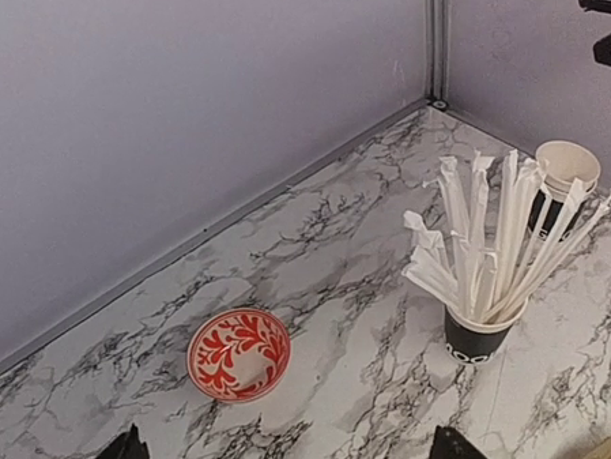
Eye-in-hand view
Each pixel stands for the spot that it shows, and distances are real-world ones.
Now find how far pixel 55,10 is from pixel 369,143. Reply in plain English. Answer: Roughly 54.9 centimeters in a straight line.
Looking at this photo, what's the depth of pixel 369,143? Reply in plain English. Answer: Looks like 79.3 centimeters.
Calculate the distance from pixel 599,149 to pixel 347,324. Reply in plain English. Answer: The distance is about 52.4 centimeters.
Please estimate how far pixel 161,424 lies from pixel 86,349. Reply in plain English. Answer: That's roughly 16.8 centimeters.
What's farther from the viewpoint: pixel 396,78 or pixel 161,424? Reply in plain English. Answer: That's pixel 396,78.
What's the range from the camera to pixel 347,324? Reply in plain English. Answer: Looks like 55.0 centimeters.
I want the one farther from the camera, pixel 55,10 or pixel 599,149. Reply in plain English. Answer: My answer is pixel 599,149.
